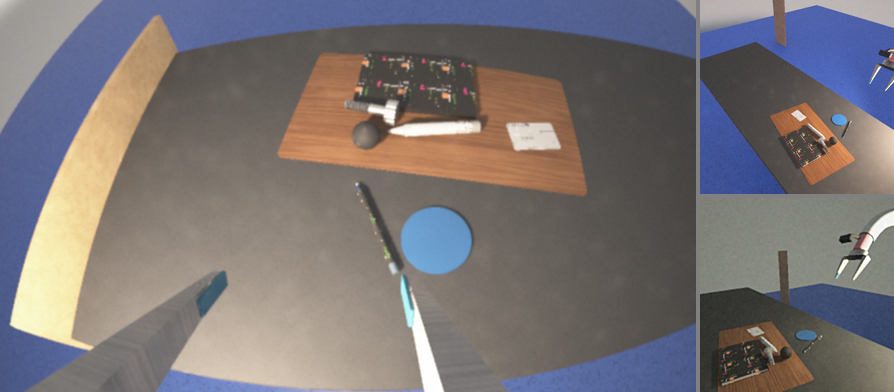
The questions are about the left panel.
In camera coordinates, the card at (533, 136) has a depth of 477 millimeters.
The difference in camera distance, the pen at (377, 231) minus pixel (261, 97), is -164 millimeters.
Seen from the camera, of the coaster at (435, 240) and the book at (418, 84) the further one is the book.
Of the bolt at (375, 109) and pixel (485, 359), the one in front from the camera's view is pixel (485, 359).
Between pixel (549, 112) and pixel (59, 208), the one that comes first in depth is pixel (59, 208).
